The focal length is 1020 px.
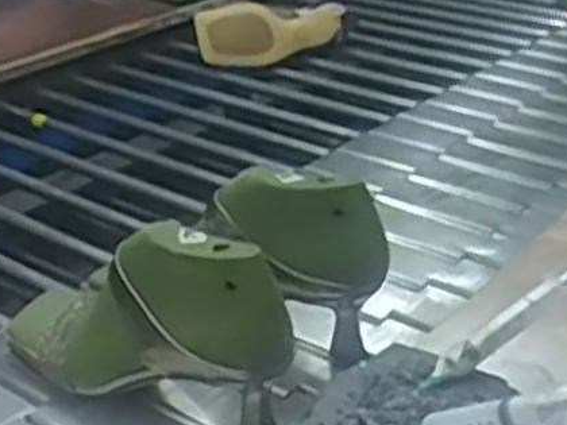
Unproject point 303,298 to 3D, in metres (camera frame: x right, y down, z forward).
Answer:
(0.014, 0.062, 0.732)

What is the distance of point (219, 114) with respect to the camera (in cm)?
122.2

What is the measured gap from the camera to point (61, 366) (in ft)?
2.286

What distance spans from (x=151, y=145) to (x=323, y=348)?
0.450m

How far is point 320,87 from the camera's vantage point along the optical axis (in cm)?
131.4

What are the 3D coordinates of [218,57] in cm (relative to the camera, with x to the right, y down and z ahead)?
(-8.7, -20.4, 135.5)

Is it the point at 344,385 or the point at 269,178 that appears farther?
the point at 269,178

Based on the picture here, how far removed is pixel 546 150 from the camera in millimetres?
1122

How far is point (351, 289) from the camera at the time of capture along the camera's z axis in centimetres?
71.1

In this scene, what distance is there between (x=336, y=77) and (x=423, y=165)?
29.2cm

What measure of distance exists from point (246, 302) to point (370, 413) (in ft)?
0.356

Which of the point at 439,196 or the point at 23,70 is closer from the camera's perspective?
the point at 439,196

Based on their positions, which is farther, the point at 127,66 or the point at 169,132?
the point at 127,66

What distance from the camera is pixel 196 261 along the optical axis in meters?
0.617

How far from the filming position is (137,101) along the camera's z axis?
1.253m

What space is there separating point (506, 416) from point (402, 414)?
0.093m

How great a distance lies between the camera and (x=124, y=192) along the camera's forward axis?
101.1cm

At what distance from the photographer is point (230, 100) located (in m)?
1.267

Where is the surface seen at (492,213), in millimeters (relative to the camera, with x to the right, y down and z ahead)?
(202, 2, 1008)

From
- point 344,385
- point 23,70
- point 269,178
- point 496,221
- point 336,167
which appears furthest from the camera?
point 23,70

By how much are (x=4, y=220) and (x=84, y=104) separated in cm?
31.9

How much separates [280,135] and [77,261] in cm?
36.2

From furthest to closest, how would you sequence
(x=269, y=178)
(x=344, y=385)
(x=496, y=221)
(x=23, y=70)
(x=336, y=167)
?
1. (x=23, y=70)
2. (x=336, y=167)
3. (x=496, y=221)
4. (x=269, y=178)
5. (x=344, y=385)
